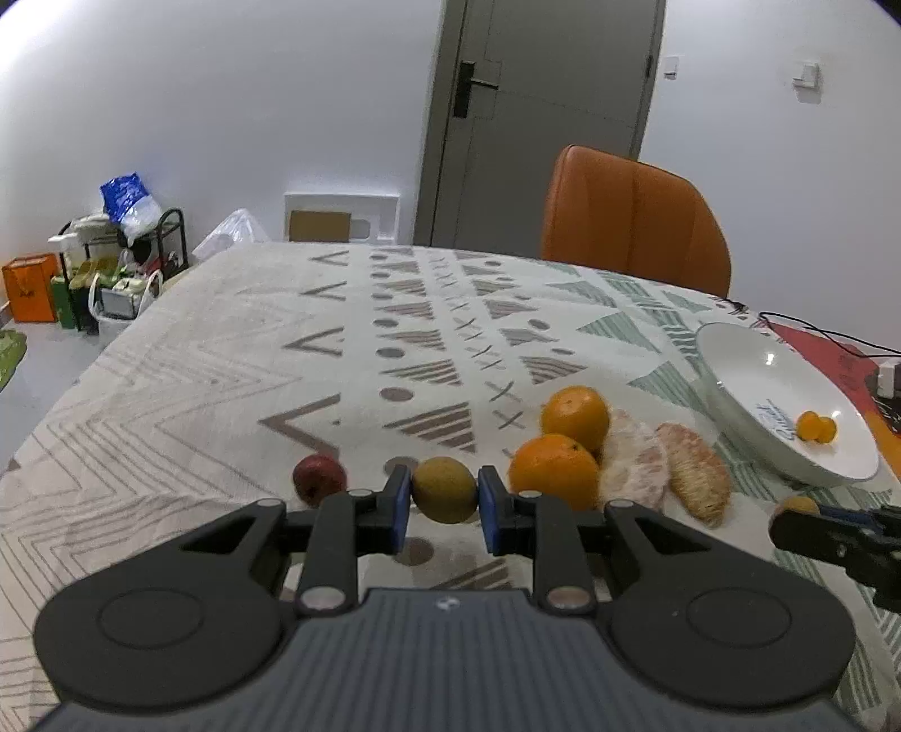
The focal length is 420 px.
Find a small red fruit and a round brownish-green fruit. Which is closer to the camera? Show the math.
Small red fruit: pixel (317, 476), depth ≈ 16.7 cm
Round brownish-green fruit: pixel (445, 494), depth ≈ 13.1 cm
Comparison: 13.1 < 16.7
Closer to the camera: round brownish-green fruit
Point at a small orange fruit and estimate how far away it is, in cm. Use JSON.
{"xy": [552, 463], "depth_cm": 17.1}
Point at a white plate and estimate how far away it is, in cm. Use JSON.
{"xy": [758, 384], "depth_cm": 31.6}
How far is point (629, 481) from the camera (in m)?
0.194
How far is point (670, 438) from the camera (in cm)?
22.8
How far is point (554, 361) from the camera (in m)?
0.288
